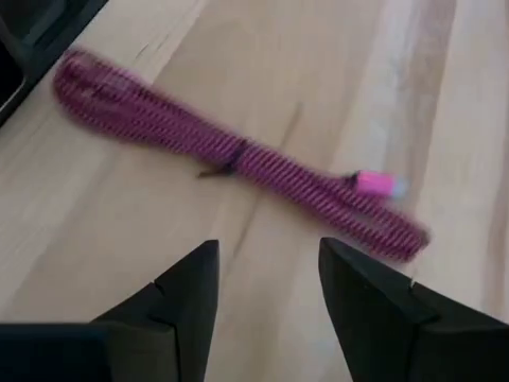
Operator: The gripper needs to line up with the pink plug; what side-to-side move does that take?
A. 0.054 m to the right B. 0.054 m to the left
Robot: A. 0.054 m to the right
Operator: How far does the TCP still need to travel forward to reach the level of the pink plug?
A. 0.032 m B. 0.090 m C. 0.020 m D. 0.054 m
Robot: D. 0.054 m
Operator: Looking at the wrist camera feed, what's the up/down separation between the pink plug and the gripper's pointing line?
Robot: 0.004 m up
